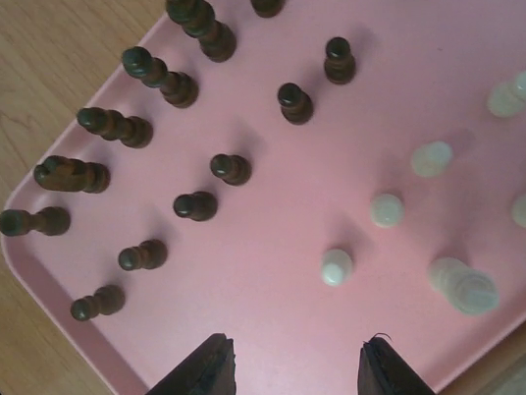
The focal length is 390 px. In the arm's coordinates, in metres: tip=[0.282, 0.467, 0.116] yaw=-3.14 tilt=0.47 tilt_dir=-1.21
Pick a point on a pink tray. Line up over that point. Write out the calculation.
Pink tray: at (239, 276)
Spot straight below the gripper: (335, 287)
Gap right in the image ≈ -0.050 m
Gap up in the image ≈ 0.003 m
Image right, in the arm's axes = (cos(yaw), sin(yaw)) = (cos(-3.14), sin(-3.14)) = (-1.000, -0.002)
Image up, in the arm's axes = (-sin(yaw), cos(yaw)) = (0.002, -1.000)
Move = gap right · image right + gap up · image up = -0.050 · (-1.000, -0.002) + 0.003 · (0.002, -1.000) = (0.050, -0.003) m
Target = tip + move = (0.282, 0.467) + (0.050, -0.003) = (0.332, 0.464) m
Length of the move = √(0.050² + (-0.003)²) = 0.050 m
Lined up before the move (within 0.02 m)? 0.050 ≥ 0.02, so no
